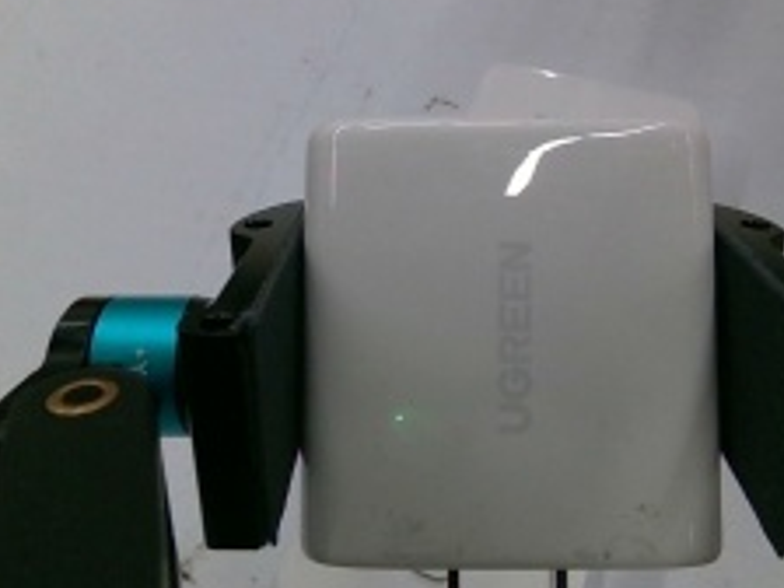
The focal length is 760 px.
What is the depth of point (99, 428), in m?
0.07
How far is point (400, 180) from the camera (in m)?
0.10
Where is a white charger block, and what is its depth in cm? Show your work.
Pixel: (516, 414)
Opposite edges: (502, 125), (513, 565)
Apparent span = √((513 − 502)² + (565 − 125)²) = 440 px
Physical span ≈ 5.5 cm
Distance = focal length × physical span / apparent span = 760 × 5.5 / 440 = 9.5 cm
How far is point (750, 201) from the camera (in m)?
0.30
